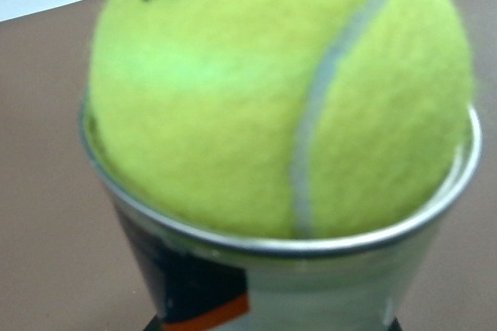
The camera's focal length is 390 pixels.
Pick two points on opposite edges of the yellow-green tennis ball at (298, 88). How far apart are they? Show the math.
True size ~ 6.5 cm
Edges: (88, 88), (473, 88)
Size in pixels = 473 - 88 = 385 px
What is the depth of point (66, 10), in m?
0.495
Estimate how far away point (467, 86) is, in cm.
6.8
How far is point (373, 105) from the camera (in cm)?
6.0
